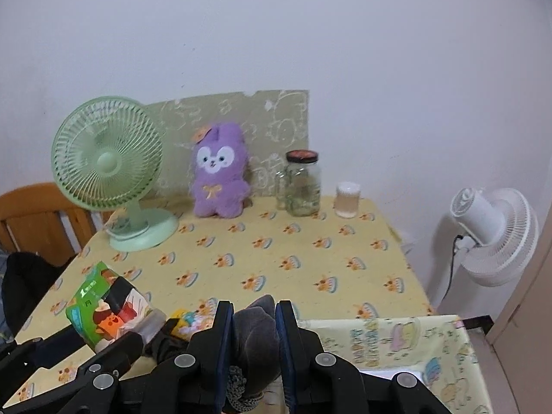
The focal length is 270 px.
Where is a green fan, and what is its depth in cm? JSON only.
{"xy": [108, 146], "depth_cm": 37.8}
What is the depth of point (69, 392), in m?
0.084
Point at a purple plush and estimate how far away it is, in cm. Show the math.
Pixel: (220, 188)
Endpoints: (195, 170), (244, 170)
Size in pixels = 244 - 195 = 49 px
Physical size ≈ 11.4 cm
Distance = focal length · physical size / size in pixels = 270 · 11.4 / 49 = 62.8 cm
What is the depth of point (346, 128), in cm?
58.7
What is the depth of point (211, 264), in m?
0.479
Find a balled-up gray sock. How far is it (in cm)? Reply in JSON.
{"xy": [254, 368], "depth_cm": 9.9}
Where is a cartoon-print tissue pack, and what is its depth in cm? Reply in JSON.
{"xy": [105, 309], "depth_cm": 15.4}
